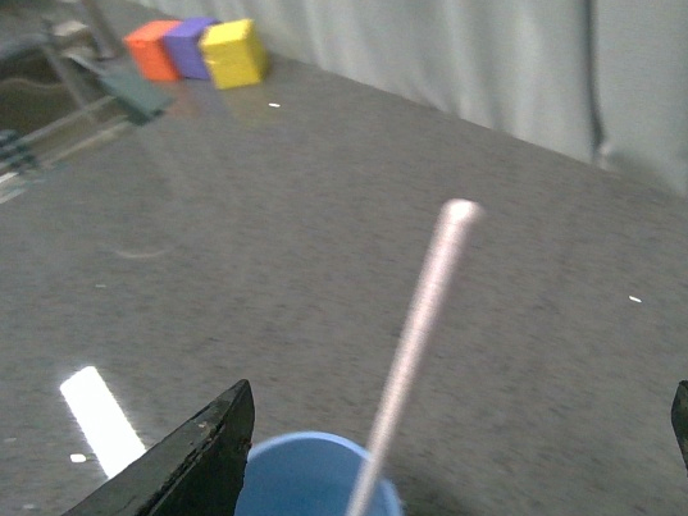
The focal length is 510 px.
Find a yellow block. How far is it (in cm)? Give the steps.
Position in the image: (235, 55)
Endpoints: (222, 23), (246, 85)
Size in the image = √((246 - 222)² + (85 - 23)²) = 66 px
Real size ≈ 8.4 cm
Depth = focal length · real size / size in the image = 510 · 8.4 / 66 = 64.9 cm
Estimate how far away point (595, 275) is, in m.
0.362
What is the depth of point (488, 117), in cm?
51.2
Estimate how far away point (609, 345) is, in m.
0.322
